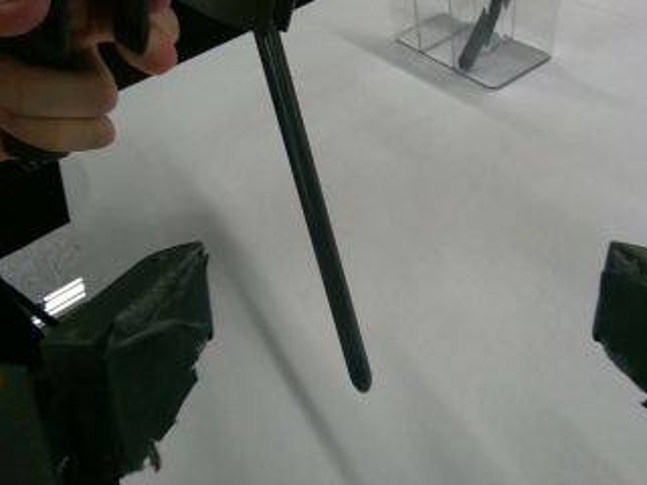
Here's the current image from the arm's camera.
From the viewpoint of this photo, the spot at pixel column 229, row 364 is 22.0 centimeters away.
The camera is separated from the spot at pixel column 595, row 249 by 20.1 centimeters.
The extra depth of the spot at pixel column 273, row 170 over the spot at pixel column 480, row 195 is 6.5 centimeters.
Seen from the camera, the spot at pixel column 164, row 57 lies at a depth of 16.6 centimeters.
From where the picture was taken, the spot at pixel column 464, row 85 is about 31.1 centimeters away.
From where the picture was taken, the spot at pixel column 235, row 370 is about 21.7 centimeters away.
